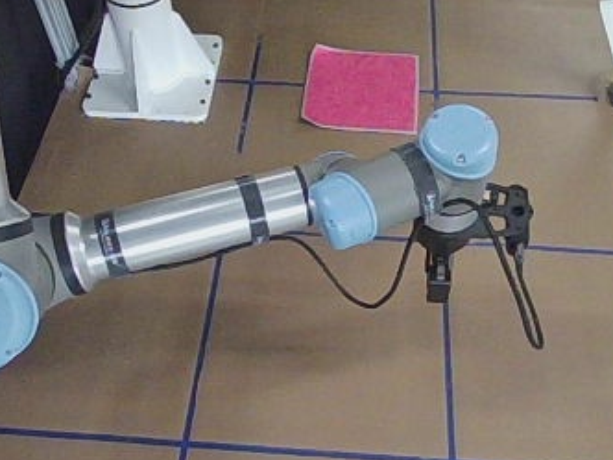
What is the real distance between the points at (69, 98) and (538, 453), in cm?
114.2
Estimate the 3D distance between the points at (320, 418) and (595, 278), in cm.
54.5
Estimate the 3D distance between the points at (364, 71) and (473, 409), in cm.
79.6
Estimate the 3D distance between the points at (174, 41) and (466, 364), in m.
0.853
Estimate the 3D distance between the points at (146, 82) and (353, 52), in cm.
46.0
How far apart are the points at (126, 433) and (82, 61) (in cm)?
82.1
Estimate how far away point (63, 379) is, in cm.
108.0
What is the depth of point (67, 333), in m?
1.130
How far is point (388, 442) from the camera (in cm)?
102.1
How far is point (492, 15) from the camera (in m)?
1.624
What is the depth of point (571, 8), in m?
1.634
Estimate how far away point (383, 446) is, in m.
1.019
